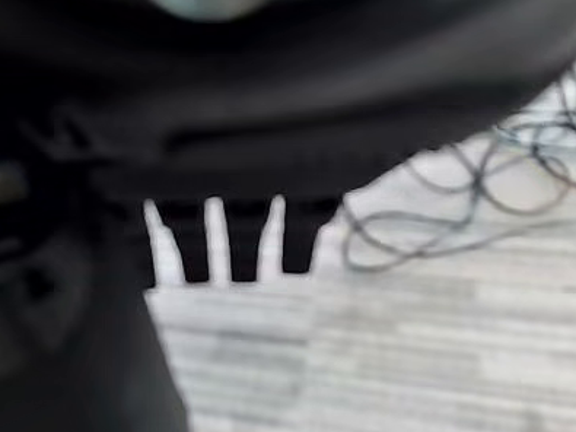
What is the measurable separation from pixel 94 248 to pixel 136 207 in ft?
0.035

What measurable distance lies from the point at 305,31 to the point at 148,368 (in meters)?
0.050

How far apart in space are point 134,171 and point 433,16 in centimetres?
4.0

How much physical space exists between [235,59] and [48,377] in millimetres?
45

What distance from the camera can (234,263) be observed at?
0.140m

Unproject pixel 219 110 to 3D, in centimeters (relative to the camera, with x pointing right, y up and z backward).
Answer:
(-0.9, 1.3, -5.6)

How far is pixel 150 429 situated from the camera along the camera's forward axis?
6.2cm

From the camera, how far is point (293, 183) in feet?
0.226

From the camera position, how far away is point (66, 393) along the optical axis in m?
0.052

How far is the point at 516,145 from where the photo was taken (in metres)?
0.674

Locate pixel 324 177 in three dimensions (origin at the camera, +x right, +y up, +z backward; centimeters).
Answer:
(0.5, 0.6, -6.9)

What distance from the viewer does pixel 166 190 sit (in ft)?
0.210

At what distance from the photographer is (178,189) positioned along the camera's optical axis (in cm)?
6.5

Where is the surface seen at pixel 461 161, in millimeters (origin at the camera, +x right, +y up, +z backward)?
(242, 74, -676)

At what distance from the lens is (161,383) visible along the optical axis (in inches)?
2.60

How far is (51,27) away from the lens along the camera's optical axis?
1.86 inches

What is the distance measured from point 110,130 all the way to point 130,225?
1.4 cm

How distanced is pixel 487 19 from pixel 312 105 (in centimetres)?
2.1
